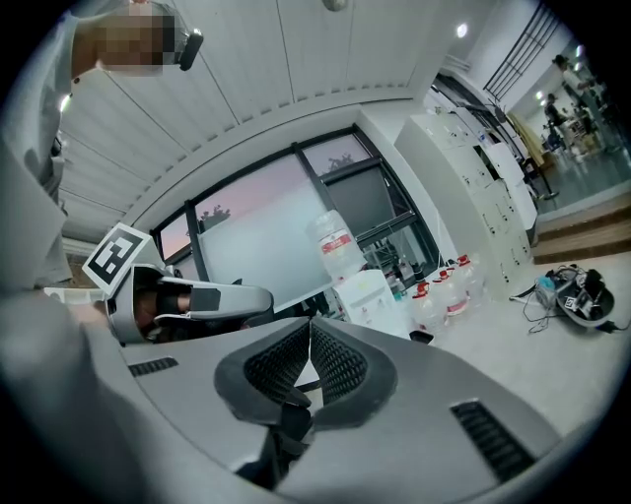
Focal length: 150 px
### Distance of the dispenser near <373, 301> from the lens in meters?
The dispenser near <373, 301> sits about 0.83 m away.

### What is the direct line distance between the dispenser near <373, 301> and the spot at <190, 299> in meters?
~0.91 m

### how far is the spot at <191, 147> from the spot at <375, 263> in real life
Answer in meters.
About 2.69 m, straight-line.

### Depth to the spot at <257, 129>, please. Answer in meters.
Maybe 1.40 m.

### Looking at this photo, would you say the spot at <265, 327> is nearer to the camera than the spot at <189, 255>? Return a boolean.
true

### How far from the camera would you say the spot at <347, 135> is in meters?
1.81 m.

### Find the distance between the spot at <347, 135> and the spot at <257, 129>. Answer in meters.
They're about 1.23 m apart.

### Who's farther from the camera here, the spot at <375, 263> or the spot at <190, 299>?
The more distant is the spot at <375, 263>.

